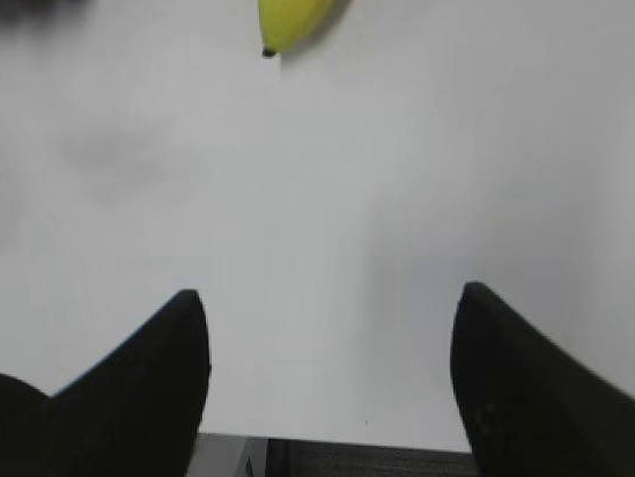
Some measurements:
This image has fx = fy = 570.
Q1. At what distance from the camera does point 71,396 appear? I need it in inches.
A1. 3.3

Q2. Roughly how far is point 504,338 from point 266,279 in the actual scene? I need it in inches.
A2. 7.8

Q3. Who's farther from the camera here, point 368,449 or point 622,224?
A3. point 368,449

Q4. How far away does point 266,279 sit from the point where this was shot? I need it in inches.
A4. 11.2

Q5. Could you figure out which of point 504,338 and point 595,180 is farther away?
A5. point 595,180

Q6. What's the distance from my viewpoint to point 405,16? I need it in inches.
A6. 9.9

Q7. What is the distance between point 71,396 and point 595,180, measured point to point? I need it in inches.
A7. 9.9

